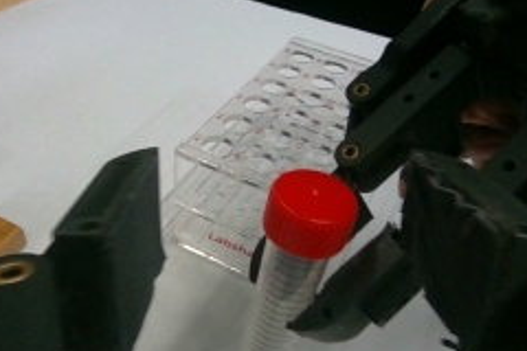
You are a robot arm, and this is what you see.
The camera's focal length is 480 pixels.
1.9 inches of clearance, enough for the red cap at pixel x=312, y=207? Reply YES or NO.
YES
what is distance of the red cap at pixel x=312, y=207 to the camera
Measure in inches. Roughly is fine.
4 inches
